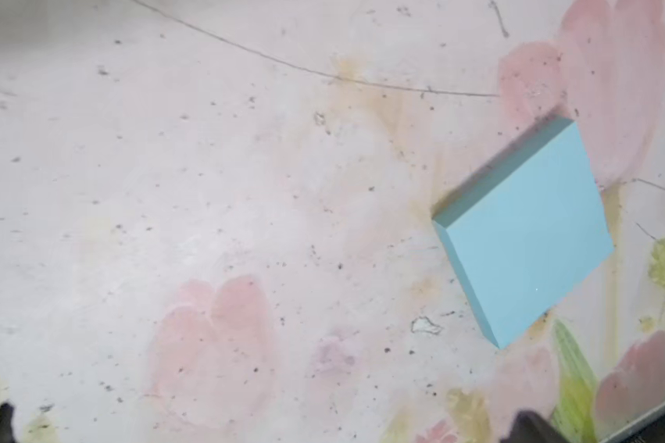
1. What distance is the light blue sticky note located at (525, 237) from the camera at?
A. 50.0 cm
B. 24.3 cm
B.
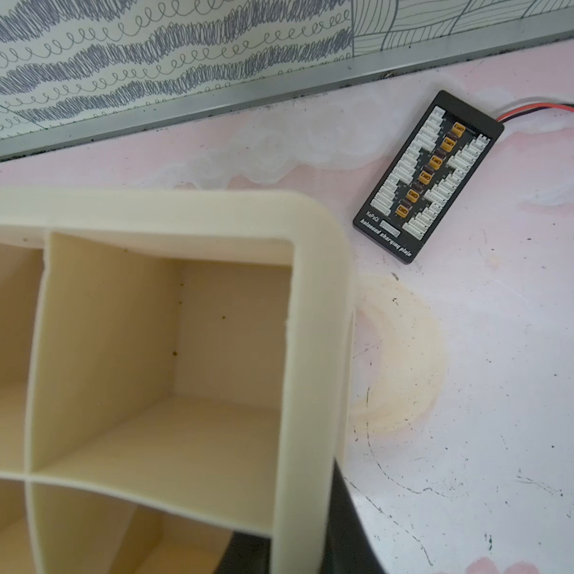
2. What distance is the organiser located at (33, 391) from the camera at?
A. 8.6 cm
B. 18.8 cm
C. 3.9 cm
A.
